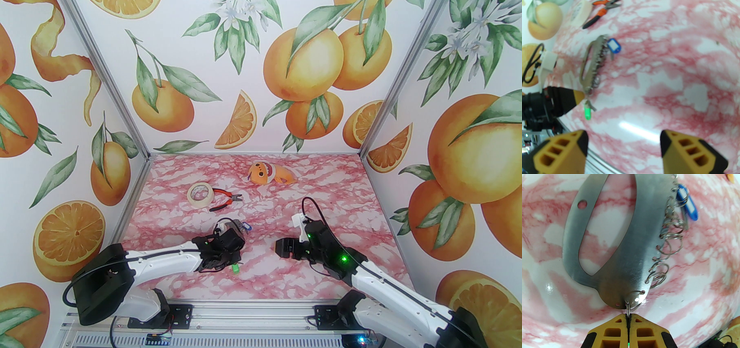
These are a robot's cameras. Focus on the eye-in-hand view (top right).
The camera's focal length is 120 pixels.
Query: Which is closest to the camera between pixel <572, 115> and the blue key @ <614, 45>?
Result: The blue key @ <614, 45>
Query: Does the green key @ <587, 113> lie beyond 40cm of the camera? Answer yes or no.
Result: No
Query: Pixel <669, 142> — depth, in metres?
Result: 0.069m
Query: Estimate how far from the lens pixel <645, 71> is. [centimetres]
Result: 19.7cm
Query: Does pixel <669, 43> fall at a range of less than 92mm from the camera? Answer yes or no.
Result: No
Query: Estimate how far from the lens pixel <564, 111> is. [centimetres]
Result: 20.6cm
